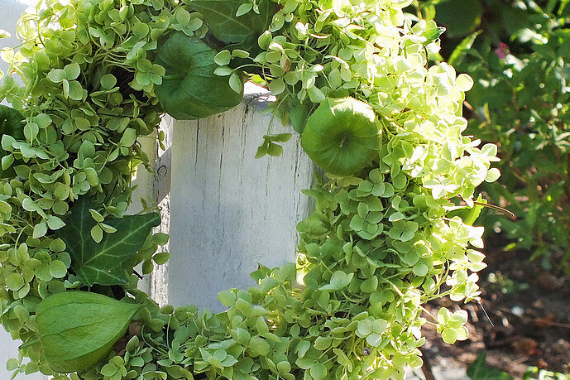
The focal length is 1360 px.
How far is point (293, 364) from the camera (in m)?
0.702
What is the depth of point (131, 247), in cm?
72.1
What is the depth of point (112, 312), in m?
0.693
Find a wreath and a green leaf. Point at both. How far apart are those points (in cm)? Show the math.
Wreath: pixel (102, 248), depth ≈ 72.3 cm
Green leaf: pixel (109, 246), depth ≈ 72.3 cm
Offset across the image ≈ 0.4 cm
Depth offset = 72.3 − 72.3 = 0.0 cm
Straight-line distance = √(offset across the image² + depth offset²) = √(0.4² + 0.0²) = 0.4 cm
